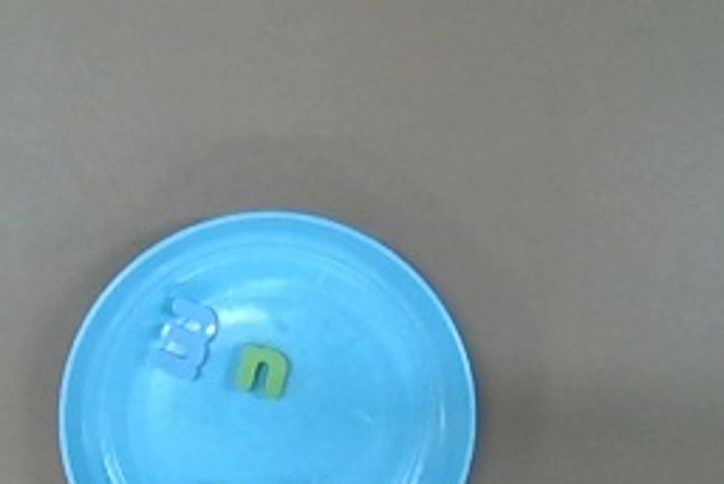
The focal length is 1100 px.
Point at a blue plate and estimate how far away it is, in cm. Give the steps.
Pixel: (267, 411)
Edges: (60, 418), (473, 418)
Span in pixels = 473 - 60 = 413 px
Real span: about 19.9 cm
Depth = focal length * real span / span in pixels = 1100 * 19.9 / 413 = 53.0 cm
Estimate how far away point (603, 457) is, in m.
0.556
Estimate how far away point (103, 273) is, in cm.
54.1
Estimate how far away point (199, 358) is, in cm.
53.8
